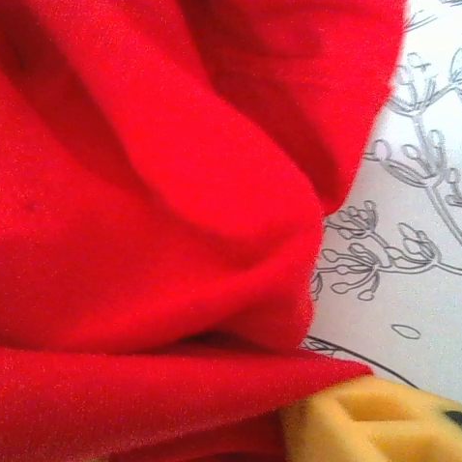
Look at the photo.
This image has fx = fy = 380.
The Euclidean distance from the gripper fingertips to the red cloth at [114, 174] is 5.3 centimetres.
